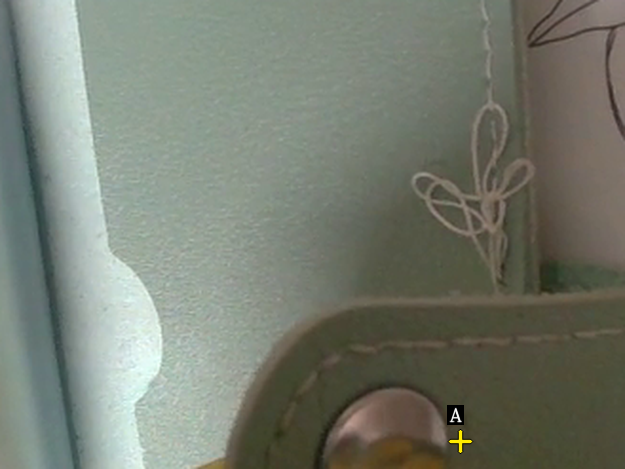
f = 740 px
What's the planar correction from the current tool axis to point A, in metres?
right 0.007 m / up 0.032 m

